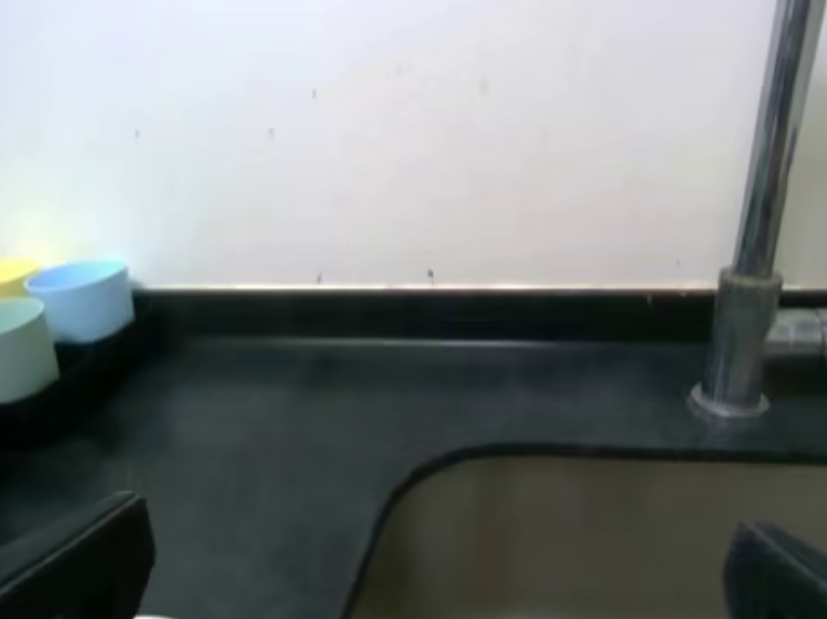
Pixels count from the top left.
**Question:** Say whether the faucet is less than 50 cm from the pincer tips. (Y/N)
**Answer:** Y

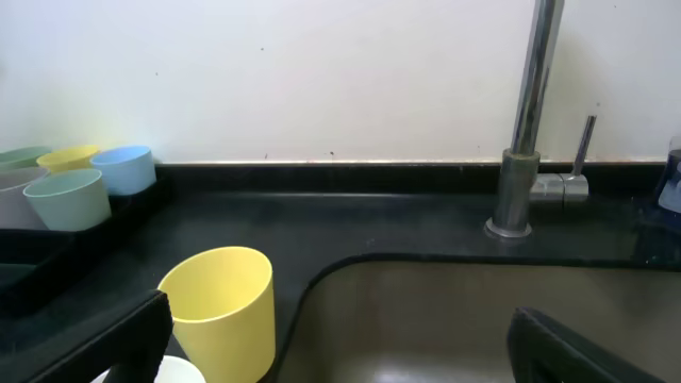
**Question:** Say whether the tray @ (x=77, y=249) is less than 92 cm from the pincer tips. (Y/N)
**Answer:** Y

